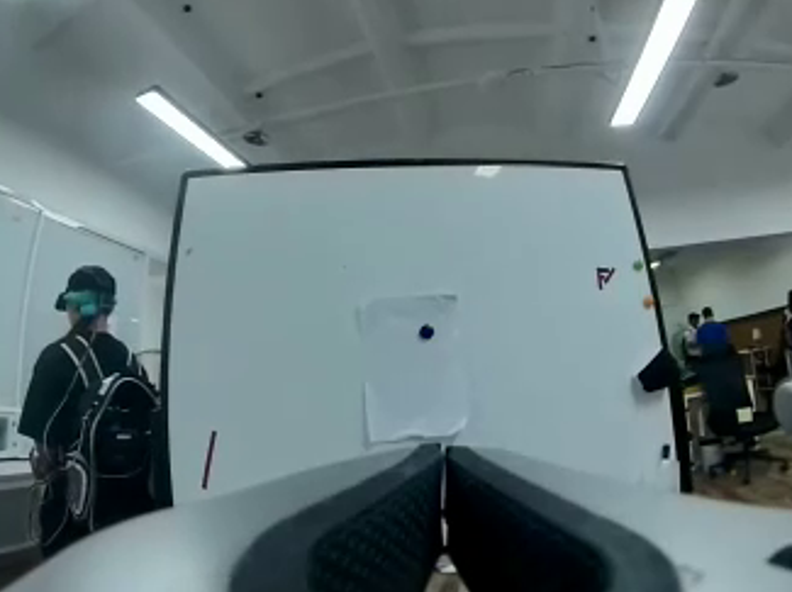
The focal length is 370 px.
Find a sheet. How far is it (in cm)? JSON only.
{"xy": [415, 366], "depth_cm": 78.9}
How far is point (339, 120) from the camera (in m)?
3.825
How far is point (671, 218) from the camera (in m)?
3.982
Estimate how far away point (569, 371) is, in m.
0.826
